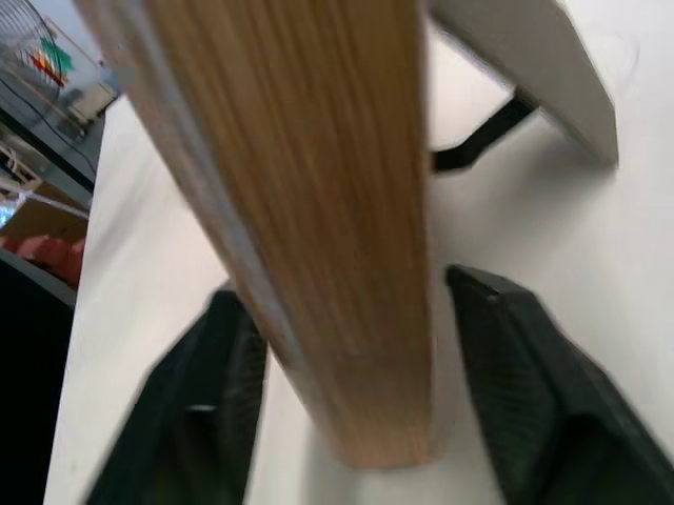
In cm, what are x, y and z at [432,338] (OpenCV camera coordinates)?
(1.8, 1.6, 7.5)

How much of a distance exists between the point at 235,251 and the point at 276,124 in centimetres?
2.1

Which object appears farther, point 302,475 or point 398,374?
point 302,475

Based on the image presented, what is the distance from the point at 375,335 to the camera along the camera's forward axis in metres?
0.07

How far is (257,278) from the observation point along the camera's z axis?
6.5 centimetres

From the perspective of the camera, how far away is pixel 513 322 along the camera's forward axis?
6.9cm

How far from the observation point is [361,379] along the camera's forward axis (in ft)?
0.27

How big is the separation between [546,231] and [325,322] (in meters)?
0.10

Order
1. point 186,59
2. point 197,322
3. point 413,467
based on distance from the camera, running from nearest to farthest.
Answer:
point 186,59
point 197,322
point 413,467

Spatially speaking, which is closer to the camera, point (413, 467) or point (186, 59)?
point (186, 59)

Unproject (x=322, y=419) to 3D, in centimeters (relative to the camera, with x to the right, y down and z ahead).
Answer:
(-0.2, 3.8, 9.5)

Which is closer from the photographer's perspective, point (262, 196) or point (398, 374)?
point (262, 196)

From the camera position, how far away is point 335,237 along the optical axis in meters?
0.06

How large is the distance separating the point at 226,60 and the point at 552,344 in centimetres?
6.2

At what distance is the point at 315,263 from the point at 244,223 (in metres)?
0.01

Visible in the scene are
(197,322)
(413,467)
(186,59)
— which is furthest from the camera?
(413,467)

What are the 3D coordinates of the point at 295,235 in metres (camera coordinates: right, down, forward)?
(-0.005, -0.002, 0.060)

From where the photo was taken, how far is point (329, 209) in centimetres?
5.9

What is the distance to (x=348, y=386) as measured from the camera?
0.08 meters

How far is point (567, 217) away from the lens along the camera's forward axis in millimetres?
137

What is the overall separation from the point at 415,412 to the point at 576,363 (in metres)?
0.04

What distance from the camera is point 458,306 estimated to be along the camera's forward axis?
9.7 cm

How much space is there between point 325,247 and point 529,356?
0.115ft
